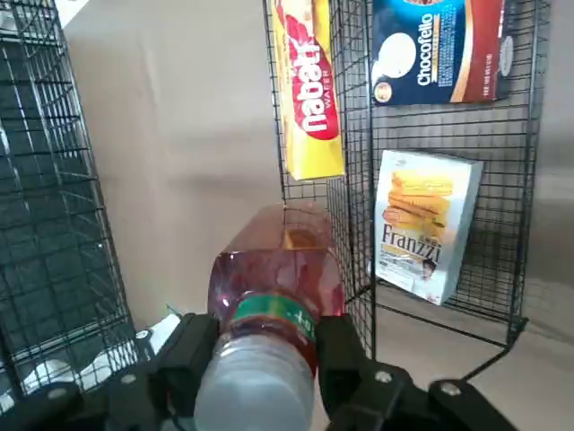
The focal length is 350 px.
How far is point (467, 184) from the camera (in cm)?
33.4
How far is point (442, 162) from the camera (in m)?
0.346
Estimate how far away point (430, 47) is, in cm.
31.7
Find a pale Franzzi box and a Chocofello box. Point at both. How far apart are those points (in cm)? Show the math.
Pale Franzzi box: at (427, 192), depth: about 36.1 cm
Chocofello box: at (443, 51), depth: about 31.0 cm
Offset across the image: about 12.3 cm
Depth offset = 36.1 - 31.0 = 5.1 cm
Straight-line distance = sqrt(offset across the image^2 + depth offset^2) = sqrt(12.3^2 + 5.1^2) = 13.3 cm
